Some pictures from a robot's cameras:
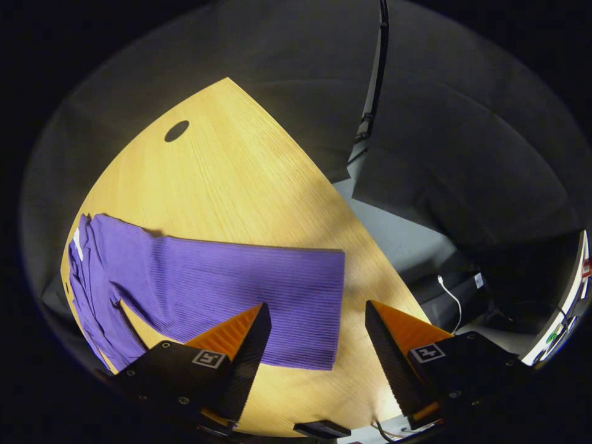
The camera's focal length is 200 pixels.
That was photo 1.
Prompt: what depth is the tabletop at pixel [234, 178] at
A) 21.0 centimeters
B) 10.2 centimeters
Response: A)

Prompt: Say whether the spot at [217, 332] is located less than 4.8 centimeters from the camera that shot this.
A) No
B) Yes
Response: A)

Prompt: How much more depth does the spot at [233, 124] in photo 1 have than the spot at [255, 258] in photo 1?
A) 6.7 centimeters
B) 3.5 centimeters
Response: A)

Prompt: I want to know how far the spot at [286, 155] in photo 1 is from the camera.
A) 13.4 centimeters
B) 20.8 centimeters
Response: B)

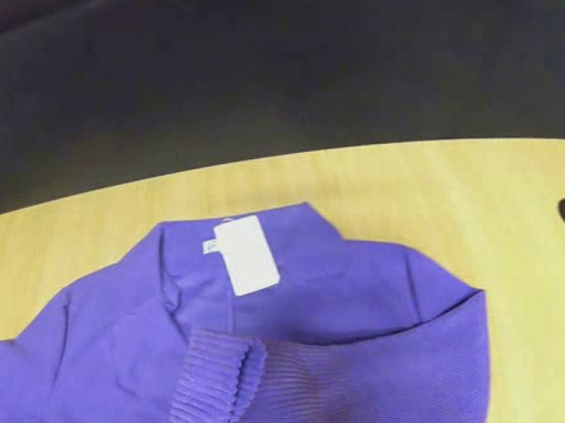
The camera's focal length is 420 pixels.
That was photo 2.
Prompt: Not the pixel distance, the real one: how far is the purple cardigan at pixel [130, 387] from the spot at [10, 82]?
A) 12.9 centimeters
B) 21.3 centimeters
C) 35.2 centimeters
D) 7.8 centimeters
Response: C)

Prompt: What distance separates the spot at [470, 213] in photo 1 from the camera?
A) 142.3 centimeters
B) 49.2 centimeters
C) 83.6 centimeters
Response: B)

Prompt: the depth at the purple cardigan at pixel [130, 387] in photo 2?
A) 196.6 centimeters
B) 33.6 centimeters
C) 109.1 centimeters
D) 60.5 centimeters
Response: B)

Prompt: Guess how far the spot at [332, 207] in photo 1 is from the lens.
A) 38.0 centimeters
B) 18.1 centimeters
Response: B)

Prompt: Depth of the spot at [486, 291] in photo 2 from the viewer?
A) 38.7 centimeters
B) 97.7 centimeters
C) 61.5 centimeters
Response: A)

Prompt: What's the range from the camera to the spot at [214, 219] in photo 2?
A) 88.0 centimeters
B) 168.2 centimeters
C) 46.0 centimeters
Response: C)

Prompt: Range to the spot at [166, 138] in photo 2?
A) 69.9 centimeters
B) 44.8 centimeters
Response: B)

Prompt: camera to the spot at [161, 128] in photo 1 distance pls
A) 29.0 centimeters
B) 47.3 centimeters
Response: A)

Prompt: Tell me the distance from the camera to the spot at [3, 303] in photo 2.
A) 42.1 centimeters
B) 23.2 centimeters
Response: A)

